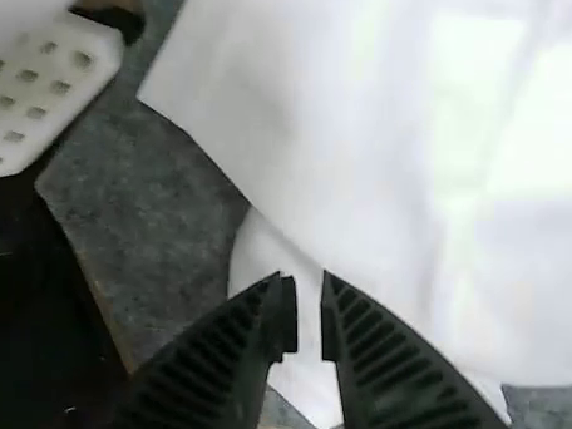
So how far away from us is the point at <227, 44> in this picture, in centimeters? Leave out the unit. 16.4
What depth does the camera see the point at <29, 248> at, in centimeters? Leave out the unit. 20.3
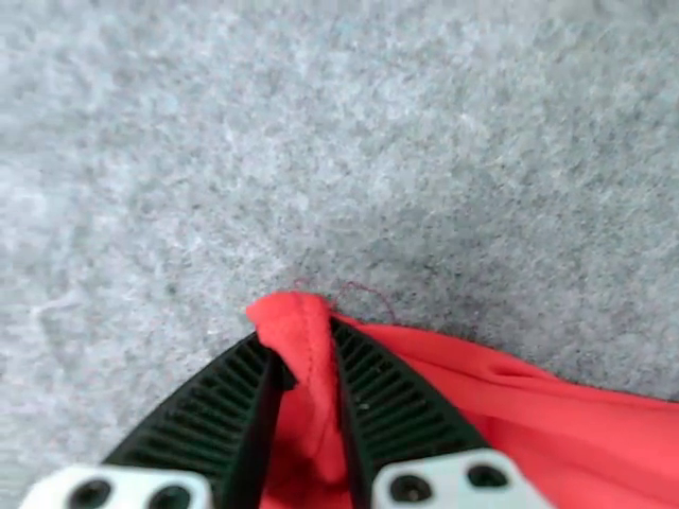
So how far away from us is the point at <46, 309> in this picture, in centimeters? Leave out the unit. 13.5
What depth does the camera see the point at <31, 364> at, in centimeters? Leave out the unit. 14.0
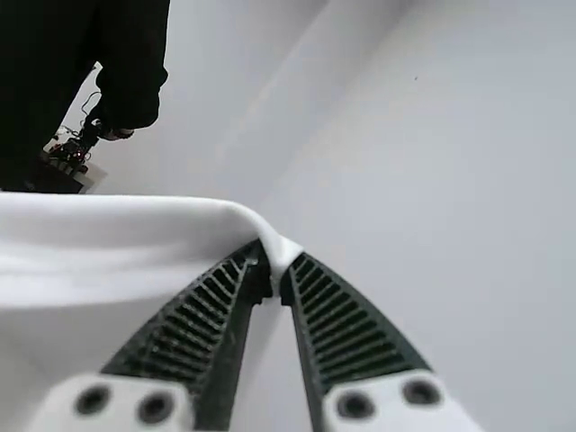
So how far away from us is the point at <453, 151> in this picture, in centimeters? Leave out the unit. 55.4
What depth does the camera see the point at <345, 78> at, in centimeters? Leave out the unit. 87.7
